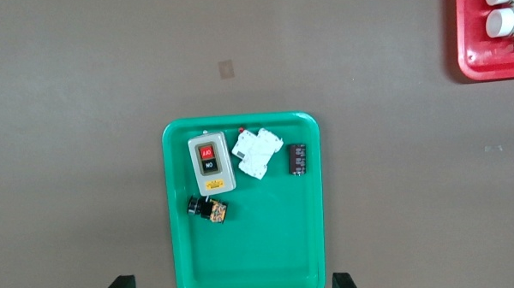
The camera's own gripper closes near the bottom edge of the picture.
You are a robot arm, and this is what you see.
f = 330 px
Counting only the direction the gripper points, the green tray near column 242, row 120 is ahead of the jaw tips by 402 millimetres.
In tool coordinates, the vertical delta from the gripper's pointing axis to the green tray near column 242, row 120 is 86 millimetres up.
